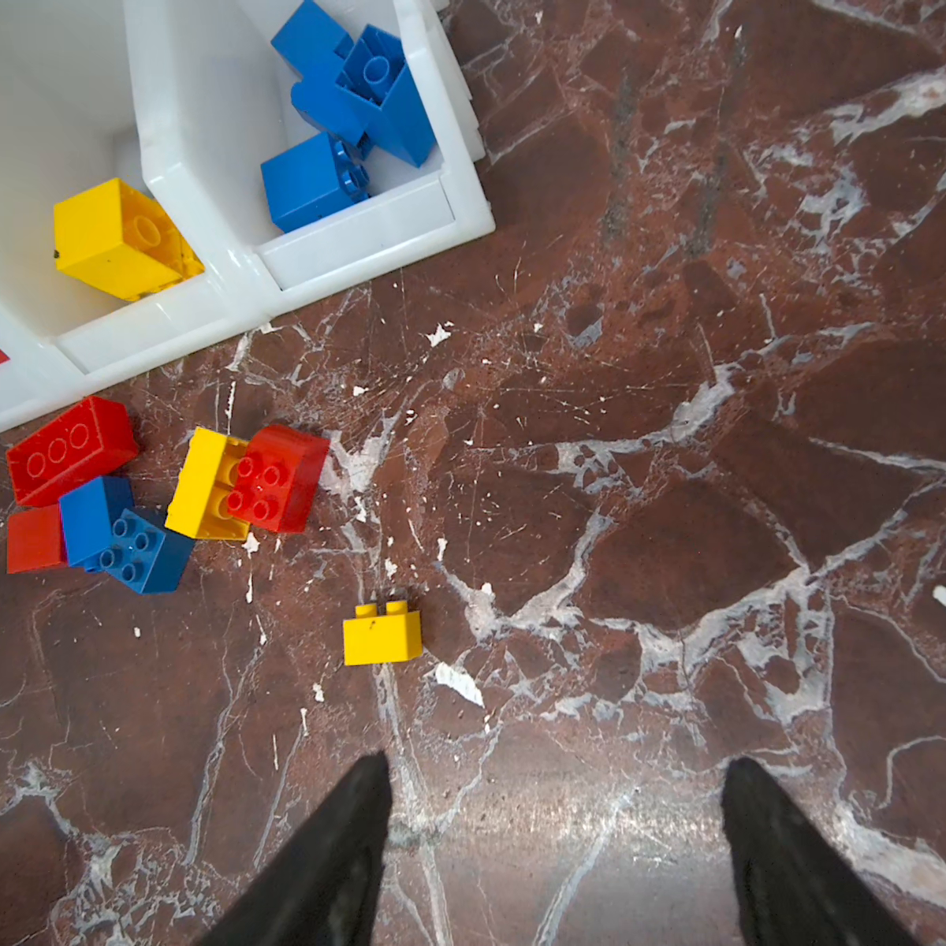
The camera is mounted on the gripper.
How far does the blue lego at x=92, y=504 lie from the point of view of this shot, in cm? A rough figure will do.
29 centimeters.
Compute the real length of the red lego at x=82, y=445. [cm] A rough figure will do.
I make the red lego at x=82, y=445 about 7 centimeters.
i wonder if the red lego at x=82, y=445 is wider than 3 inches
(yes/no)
no
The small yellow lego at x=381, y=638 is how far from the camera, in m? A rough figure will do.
Roughly 0.24 meters from the viewpoint.
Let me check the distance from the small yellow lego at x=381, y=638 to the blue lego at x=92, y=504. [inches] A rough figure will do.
Roughly 7 inches in a straight line.
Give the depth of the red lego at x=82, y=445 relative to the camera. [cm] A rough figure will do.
Close to 29 centimeters.
